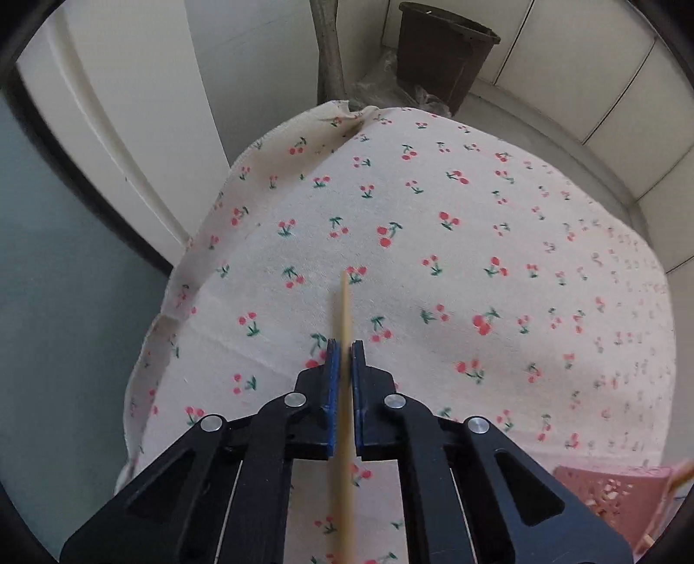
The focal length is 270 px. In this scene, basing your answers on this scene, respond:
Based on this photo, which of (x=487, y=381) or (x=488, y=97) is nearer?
(x=487, y=381)

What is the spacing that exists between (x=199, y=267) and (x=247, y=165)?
3.57 inches

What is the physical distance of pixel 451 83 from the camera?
49.4 cm

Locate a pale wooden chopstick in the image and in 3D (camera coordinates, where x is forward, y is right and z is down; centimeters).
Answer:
(345, 304), at (14.1, -0.1, 1.1)

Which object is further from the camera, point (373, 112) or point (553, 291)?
point (373, 112)

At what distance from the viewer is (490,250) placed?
0.162 m

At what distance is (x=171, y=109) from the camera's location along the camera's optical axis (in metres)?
0.090

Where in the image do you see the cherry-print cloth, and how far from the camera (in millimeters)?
[477, 217], 171 millimeters

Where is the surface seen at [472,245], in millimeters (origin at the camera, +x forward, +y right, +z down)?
(162, 83, -25)

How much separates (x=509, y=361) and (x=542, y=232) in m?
0.111

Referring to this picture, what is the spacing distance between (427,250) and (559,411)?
15.3 centimetres

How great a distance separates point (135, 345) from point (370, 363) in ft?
0.553

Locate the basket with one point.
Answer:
(607, 490)

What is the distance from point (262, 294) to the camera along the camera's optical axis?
0.145 metres

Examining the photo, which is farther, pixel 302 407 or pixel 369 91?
pixel 369 91

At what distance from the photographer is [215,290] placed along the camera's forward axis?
0.144 metres

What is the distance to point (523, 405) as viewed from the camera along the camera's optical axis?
0.426ft

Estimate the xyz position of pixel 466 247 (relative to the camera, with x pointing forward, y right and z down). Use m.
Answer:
(0.162, 0.078, -0.023)

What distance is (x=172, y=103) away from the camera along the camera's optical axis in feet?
0.287

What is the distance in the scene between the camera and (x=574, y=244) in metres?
0.171
